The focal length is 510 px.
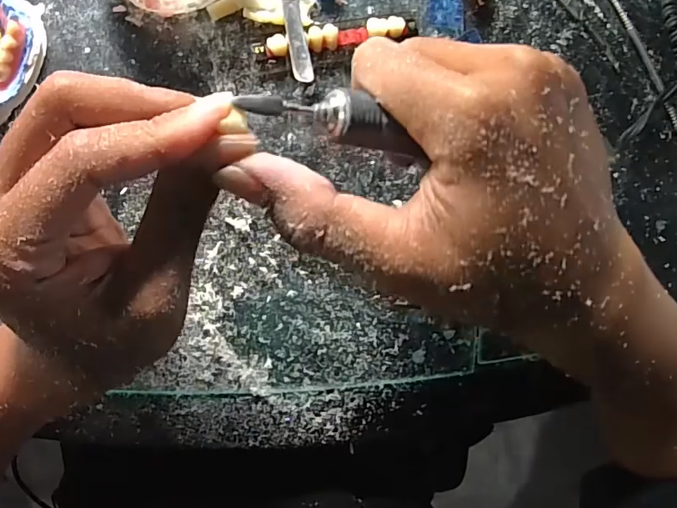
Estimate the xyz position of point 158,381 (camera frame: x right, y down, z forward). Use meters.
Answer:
(-0.087, 0.066, 0.241)

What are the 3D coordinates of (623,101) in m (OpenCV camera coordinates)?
(0.179, -0.081, 0.265)

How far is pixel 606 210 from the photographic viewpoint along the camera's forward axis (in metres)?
0.151

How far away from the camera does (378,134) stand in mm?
146

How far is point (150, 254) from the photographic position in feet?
0.455

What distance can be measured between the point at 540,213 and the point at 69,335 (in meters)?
0.138

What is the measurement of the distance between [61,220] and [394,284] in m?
0.092

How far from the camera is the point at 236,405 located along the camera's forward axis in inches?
9.83

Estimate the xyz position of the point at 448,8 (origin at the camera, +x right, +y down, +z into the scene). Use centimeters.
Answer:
(6.4, -12.2, 24.1)

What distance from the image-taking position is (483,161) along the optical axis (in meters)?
0.129

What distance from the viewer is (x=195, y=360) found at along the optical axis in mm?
242

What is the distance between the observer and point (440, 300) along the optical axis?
0.147m

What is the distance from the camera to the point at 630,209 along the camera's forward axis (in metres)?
0.271

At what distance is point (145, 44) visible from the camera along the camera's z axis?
221 mm
